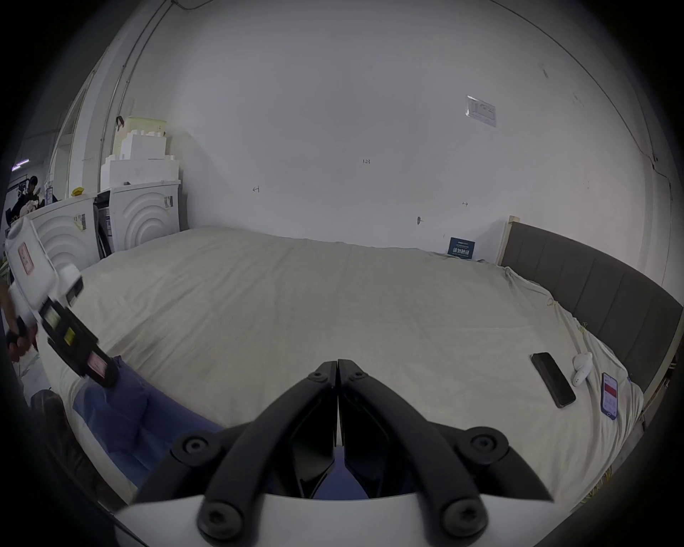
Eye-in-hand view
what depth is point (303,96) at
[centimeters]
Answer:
87.4 centimeters.
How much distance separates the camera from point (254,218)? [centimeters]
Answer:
117.6 centimeters.
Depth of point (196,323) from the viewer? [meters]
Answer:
0.337 meters.
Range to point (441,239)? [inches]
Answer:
43.9 inches.
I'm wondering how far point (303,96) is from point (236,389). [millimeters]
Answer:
1364 millimeters.
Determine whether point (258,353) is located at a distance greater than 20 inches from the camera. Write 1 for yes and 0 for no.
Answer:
0
